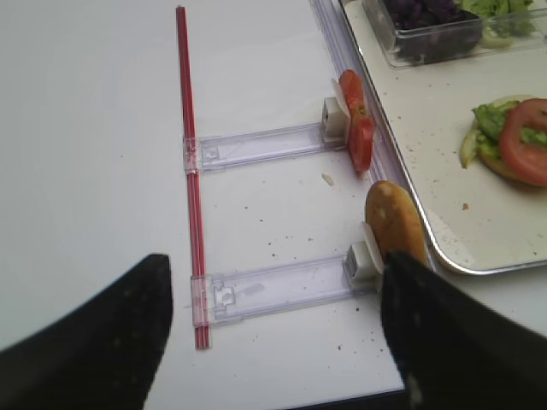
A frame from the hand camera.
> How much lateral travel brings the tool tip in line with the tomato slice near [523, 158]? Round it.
right: 21 cm
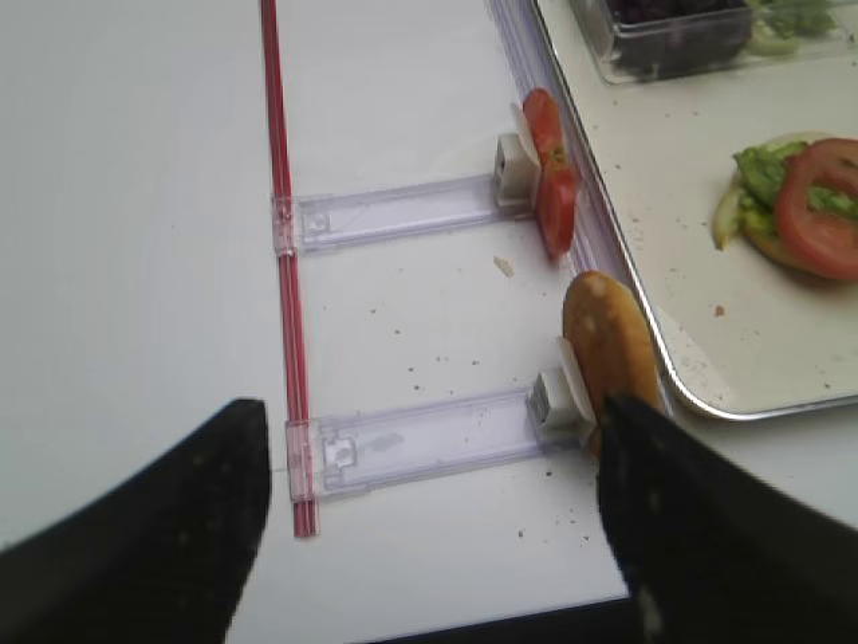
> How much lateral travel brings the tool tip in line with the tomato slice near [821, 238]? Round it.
right: 21 cm
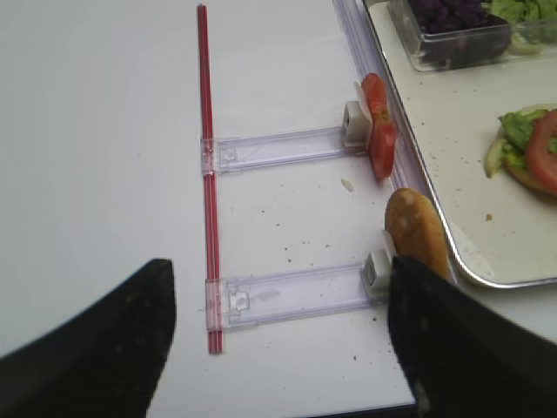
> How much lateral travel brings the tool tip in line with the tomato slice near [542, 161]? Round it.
right: 21 cm
